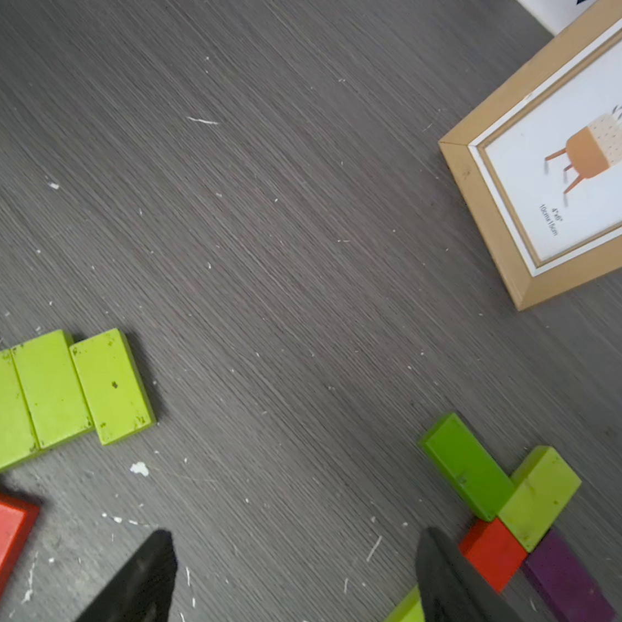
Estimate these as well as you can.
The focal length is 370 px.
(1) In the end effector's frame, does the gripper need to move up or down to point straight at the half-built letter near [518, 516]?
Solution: down
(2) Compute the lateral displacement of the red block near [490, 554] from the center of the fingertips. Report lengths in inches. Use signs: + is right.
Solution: 4.3
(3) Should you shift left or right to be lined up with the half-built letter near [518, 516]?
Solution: right
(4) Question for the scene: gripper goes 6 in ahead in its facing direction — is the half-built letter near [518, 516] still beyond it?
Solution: nope
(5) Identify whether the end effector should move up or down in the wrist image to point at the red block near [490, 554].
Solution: down
